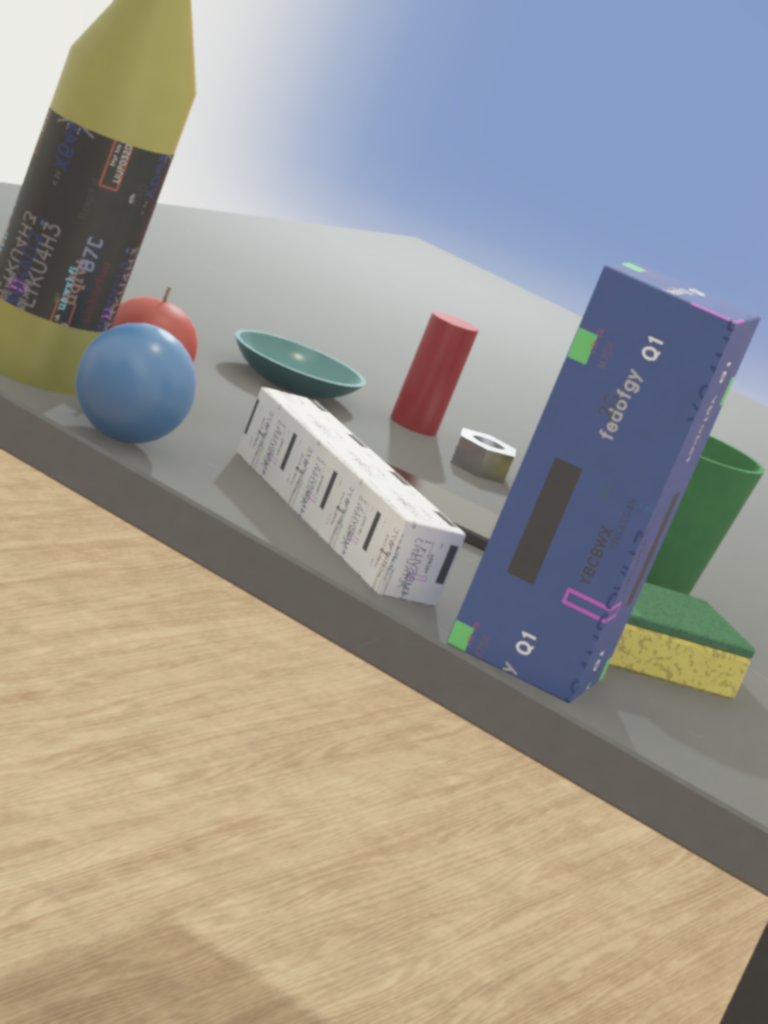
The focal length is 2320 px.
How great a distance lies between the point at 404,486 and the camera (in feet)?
4.13

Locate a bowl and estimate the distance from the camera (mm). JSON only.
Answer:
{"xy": [300, 359], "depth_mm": 1630}

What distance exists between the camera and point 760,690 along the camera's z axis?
1314 millimetres

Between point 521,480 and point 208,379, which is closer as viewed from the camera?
point 521,480

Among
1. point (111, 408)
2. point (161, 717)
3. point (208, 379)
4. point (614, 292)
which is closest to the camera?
point (614, 292)

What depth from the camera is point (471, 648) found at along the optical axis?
116.6 centimetres

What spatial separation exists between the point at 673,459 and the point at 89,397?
33.6 cm

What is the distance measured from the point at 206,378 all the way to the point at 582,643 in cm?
45.5

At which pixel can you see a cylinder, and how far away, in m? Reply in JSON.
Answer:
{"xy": [434, 373], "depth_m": 1.594}

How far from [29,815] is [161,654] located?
0.79 metres

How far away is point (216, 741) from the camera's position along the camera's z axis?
11.733 ft

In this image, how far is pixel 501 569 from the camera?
1156 millimetres

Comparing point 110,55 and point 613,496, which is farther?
point 110,55

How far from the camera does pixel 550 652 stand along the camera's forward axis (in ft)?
3.78

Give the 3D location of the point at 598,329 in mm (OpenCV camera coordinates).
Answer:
(104, -89, 1125)

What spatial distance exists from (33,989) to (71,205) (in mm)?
1544

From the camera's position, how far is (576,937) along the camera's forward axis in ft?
11.13

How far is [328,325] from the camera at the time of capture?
1.85 meters

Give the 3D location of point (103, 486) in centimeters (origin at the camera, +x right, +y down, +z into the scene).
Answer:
(-15.3, -1.4, 126.4)
